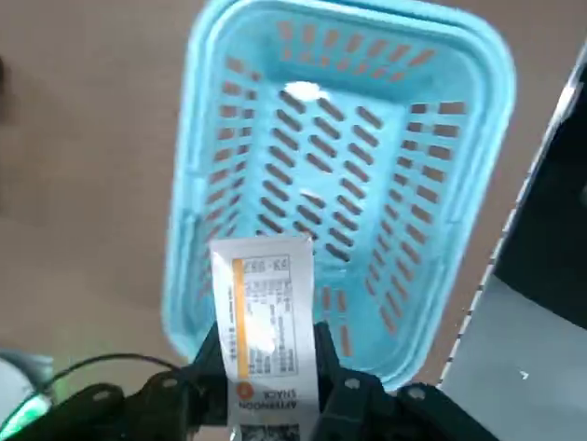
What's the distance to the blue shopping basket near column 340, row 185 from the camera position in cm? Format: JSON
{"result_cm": 45.3}
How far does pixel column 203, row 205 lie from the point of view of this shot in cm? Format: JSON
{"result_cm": 30.1}
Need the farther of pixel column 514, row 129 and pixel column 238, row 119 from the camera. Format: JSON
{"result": "pixel column 514, row 129"}
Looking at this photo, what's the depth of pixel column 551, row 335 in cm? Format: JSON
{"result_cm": 136.5}
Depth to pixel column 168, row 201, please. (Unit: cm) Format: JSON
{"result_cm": 47.0}
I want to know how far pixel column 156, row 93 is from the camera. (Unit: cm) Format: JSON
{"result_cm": 43.4}
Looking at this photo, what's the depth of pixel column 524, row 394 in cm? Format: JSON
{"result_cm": 143.6}
